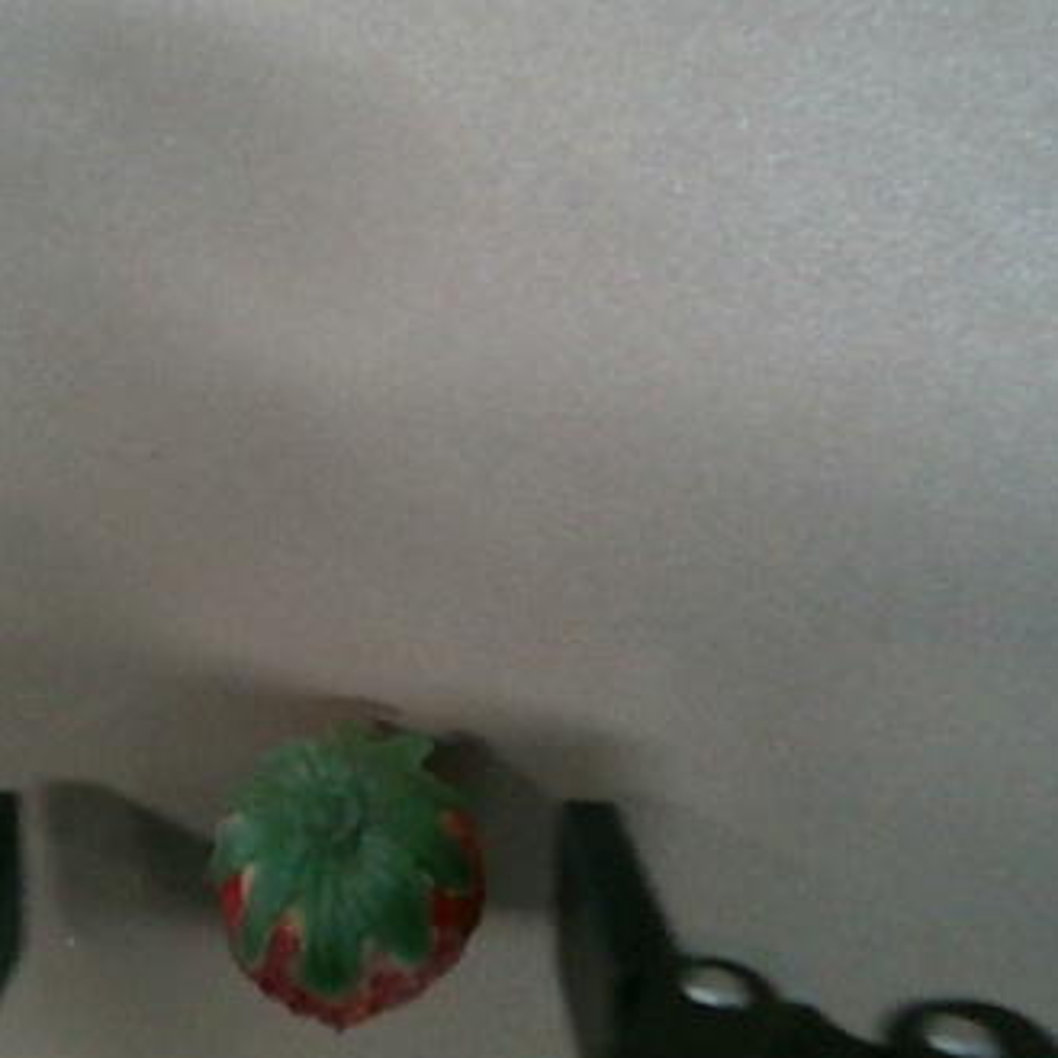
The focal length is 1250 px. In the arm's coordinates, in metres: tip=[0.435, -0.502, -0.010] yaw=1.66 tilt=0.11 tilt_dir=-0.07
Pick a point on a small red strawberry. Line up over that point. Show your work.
Small red strawberry: pixel (345, 847)
Going straight down, the gripper lands at: (288, 896)
Error right in the image ≈ 0.009 m
Error up in the image ≈ 0.021 m
Image right, in the arm's axes = (cos(yaw), sin(yaw)) = (cos(1.66), sin(1.66)) = (-0.089, 0.996)
Image up, in the arm's axes = (-sin(yaw), cos(yaw)) = (-0.996, -0.089)
Move = error right × image right + error up × image up = 0.009 × (-0.089, 0.996) + 0.021 × (-0.996, -0.089) = (-0.022, 0.007) m
Target = tip + move = (0.435, -0.502) + (-0.022, 0.007) = (0.413, -0.495) m
Length of the move = √((-0.022)² + 0.007²) = 0.023 m
Lined up already (within 0.02 m)? 0.023 ≥ 0.02, so no
